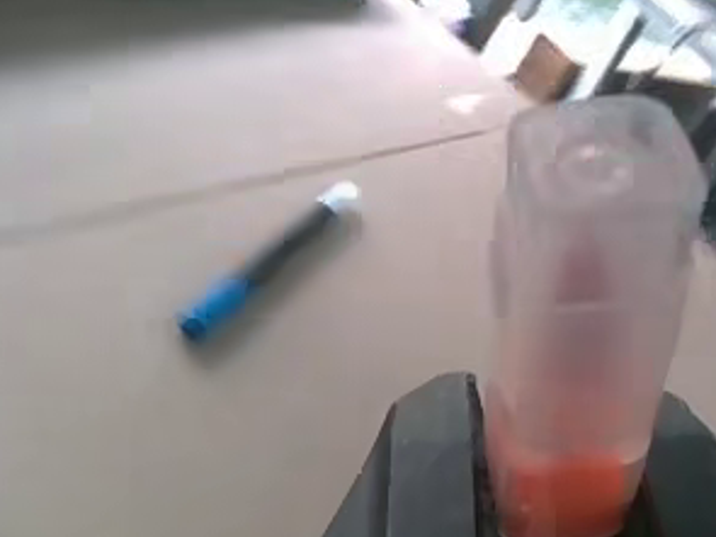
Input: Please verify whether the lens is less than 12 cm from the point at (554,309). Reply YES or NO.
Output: YES.
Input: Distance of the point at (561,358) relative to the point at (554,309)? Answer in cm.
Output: 0.4 cm.
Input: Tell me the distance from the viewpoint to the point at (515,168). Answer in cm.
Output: 7.0 cm.
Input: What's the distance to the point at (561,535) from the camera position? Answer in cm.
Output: 7.0 cm.
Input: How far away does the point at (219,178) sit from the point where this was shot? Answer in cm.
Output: 40.9 cm.
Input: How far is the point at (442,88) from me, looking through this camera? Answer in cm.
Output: 62.2 cm.
